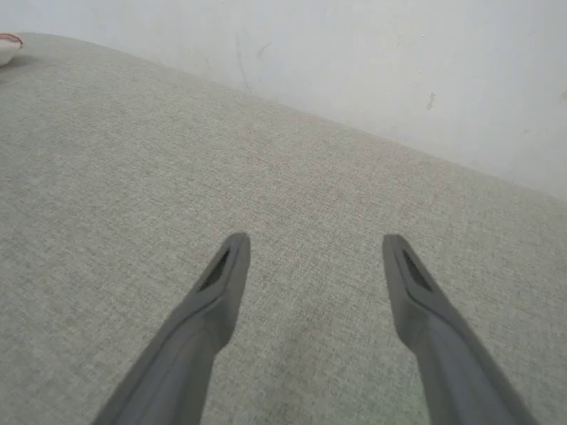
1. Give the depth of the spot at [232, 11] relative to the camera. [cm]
44.3
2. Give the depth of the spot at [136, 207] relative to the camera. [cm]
17.8
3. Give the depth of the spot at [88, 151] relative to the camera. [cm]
21.3
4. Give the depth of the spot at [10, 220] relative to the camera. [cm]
16.5
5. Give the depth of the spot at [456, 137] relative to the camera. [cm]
38.8
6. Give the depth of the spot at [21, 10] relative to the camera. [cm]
66.3
